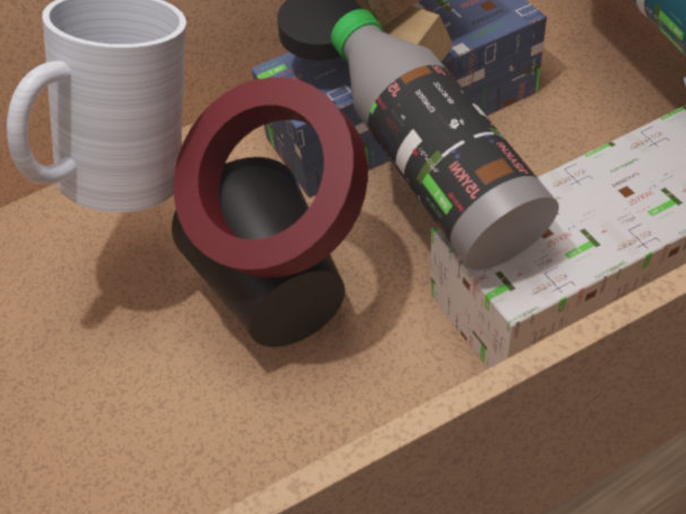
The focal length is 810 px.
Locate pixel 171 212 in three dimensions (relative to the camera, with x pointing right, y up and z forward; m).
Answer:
(-0.126, 0.033, 0.588)

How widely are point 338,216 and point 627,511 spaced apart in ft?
0.708

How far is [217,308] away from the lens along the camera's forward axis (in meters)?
0.532

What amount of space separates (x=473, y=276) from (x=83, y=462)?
0.252m

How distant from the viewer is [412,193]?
0.578 meters

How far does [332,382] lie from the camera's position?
1.611 feet

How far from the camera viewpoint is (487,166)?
415mm

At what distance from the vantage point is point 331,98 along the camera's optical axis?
54.3 centimetres

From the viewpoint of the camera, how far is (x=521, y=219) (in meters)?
0.416

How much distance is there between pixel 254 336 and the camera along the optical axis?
46.7 cm

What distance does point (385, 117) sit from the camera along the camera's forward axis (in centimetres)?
45.0

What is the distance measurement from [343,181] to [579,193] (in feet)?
0.482

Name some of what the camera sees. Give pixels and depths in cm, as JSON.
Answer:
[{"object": "mug", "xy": [107, 100], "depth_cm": 40.4}, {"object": "cap", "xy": [312, 21], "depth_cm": 51.8}, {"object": "box", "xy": [616, 228], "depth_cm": 45.7}, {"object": "cup", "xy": [261, 213], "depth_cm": 46.9}]

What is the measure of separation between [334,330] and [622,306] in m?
0.232

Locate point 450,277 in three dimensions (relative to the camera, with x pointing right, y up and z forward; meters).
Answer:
(0.062, -0.012, 0.475)
